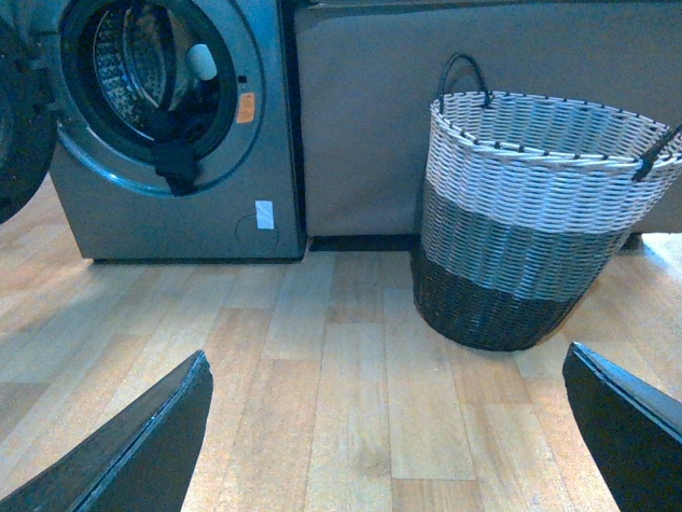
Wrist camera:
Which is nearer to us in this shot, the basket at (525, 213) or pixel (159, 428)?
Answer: pixel (159, 428)
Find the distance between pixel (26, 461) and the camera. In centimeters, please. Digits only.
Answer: 66.1
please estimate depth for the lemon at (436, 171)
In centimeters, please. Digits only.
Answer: not found
